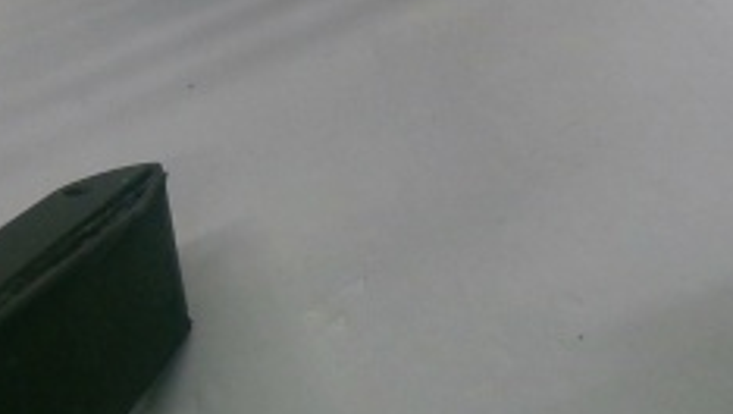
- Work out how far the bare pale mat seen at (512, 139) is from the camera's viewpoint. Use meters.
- About 0.104 metres.
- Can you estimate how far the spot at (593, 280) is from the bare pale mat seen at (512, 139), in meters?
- My estimate is 0.025 metres.
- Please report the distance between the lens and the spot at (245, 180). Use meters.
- The depth is 0.107 metres.
